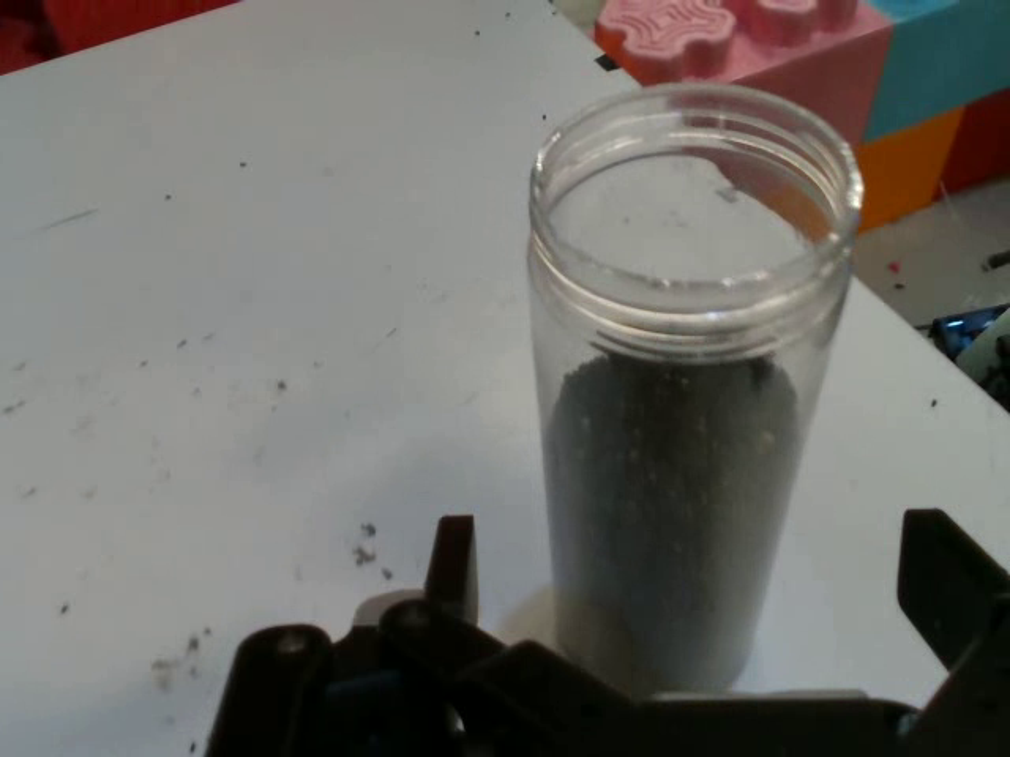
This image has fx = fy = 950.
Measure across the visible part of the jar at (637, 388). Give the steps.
Physical size ≈ 6.1 cm
Edges: (537, 386), (818, 394)
Apparent size = √((818 - 537)² + (394 - 386)²) = 281 px
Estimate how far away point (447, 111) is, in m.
0.527
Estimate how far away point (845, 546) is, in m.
0.331
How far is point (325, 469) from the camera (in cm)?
37.2
